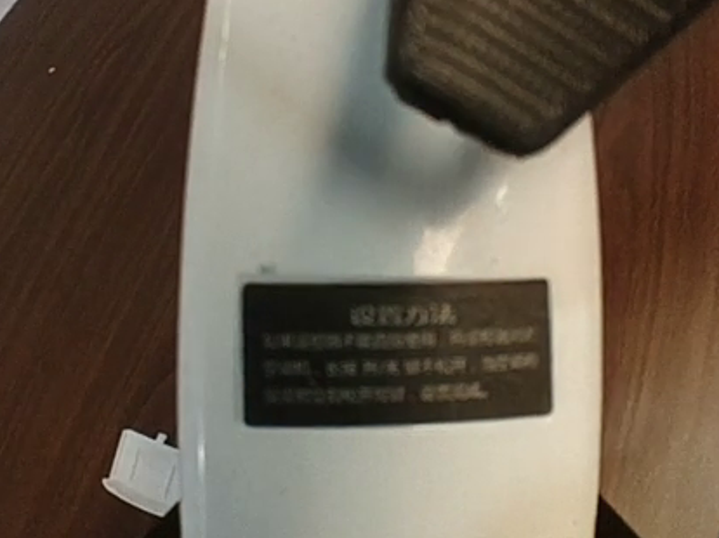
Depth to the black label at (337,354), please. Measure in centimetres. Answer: 6.5 centimetres
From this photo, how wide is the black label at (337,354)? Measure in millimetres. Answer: 16 millimetres
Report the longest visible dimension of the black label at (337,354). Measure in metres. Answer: 0.036 metres
